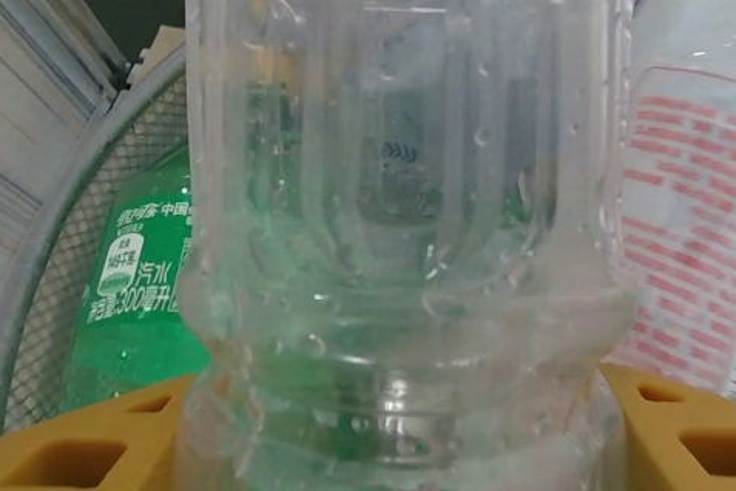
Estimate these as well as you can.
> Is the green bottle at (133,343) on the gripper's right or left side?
left
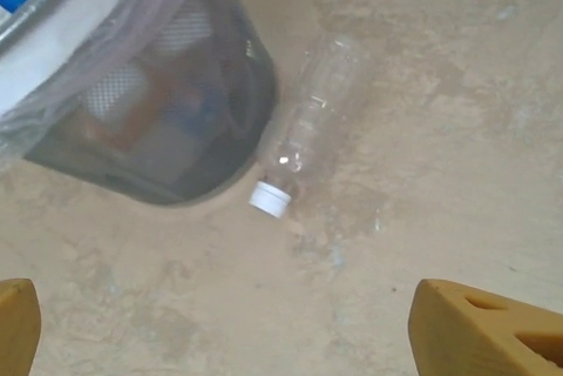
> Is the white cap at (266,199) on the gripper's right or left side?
right
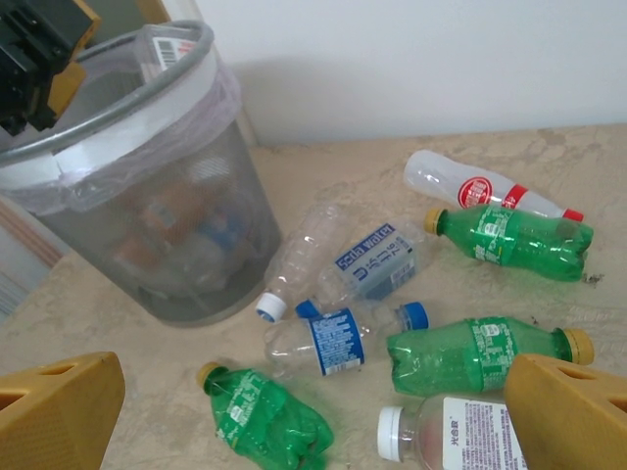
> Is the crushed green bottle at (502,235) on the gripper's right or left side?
right
